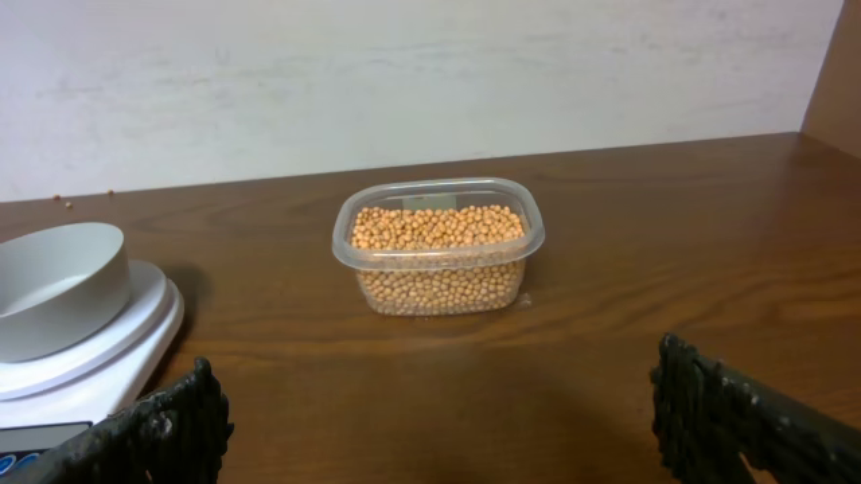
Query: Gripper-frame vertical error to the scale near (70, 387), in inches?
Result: Down 5.4 in.
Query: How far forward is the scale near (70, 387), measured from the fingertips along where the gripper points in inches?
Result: 5.7 in.
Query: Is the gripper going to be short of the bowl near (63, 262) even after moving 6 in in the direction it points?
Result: Yep.
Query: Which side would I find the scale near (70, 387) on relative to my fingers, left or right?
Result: Left.
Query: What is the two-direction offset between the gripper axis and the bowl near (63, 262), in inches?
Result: Left 11.7 in and down 3.7 in.
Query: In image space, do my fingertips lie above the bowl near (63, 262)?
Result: Nope.
